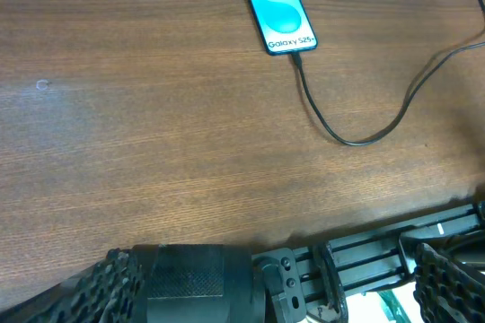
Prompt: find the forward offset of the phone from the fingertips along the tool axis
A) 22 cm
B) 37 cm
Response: B

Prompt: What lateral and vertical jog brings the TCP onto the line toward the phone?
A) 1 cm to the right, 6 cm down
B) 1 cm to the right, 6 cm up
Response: B

